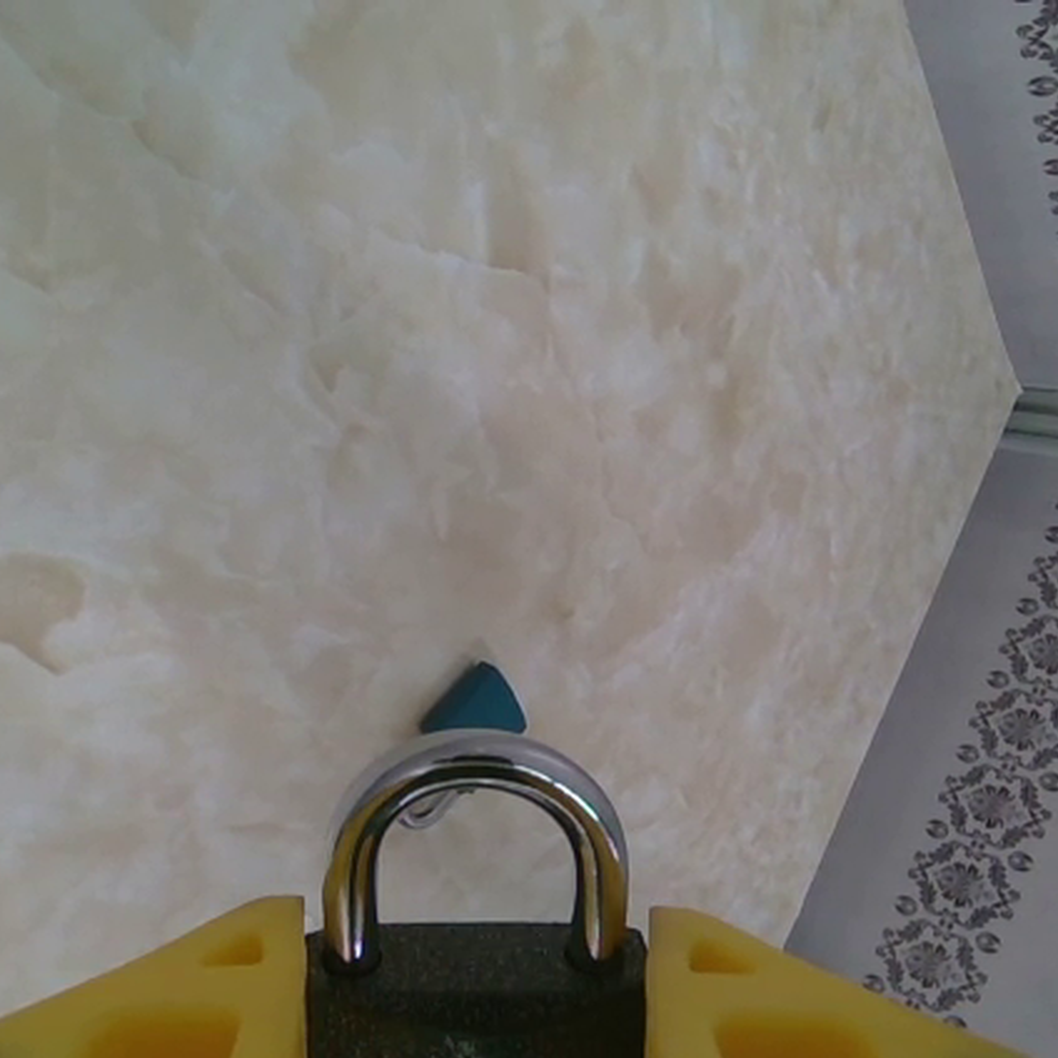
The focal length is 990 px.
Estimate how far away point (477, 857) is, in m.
0.398
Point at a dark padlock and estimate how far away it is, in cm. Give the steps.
Position in the image: (475, 1049)
Opposite edges: (310, 964), (642, 964)
Size in pixels = 642 - 310 = 332 px
True size ≈ 2.8 cm
Distance from the camera = focal length × true size / size in pixels = 990 × 2.8 / 332 = 8.3 cm
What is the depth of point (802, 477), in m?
0.512
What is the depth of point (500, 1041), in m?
0.084
